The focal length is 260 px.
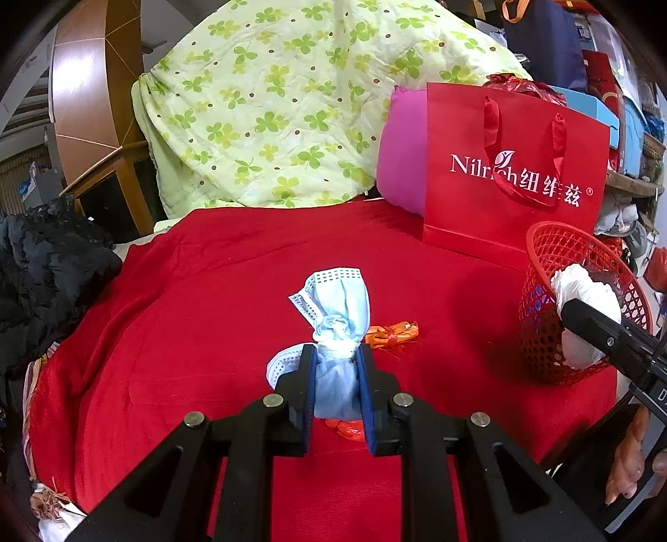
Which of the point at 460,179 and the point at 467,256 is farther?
the point at 467,256

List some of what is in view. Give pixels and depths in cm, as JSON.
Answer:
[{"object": "knotted blue face mask", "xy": [338, 329], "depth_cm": 12.4}, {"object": "red cloth", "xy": [167, 334], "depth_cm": 41.1}]

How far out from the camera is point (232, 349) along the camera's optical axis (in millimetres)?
367

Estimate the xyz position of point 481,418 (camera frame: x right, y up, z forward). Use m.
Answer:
(0.048, -0.043, 0.064)

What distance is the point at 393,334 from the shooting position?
310mm

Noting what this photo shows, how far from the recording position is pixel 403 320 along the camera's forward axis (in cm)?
36.1

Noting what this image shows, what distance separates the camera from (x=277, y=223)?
0.709 meters

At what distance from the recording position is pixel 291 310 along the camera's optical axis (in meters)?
0.419

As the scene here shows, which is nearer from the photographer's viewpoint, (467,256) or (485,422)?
(485,422)

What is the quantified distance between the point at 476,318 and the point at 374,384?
0.321m

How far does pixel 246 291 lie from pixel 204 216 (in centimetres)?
35.4

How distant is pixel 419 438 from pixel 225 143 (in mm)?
1070

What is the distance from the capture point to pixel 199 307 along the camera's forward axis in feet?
1.519

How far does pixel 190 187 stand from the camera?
906 mm

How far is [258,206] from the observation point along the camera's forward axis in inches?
33.64

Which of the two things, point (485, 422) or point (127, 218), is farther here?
point (127, 218)

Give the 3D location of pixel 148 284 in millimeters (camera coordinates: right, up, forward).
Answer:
(-474, 3, 534)

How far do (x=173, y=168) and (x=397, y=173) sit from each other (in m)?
0.897
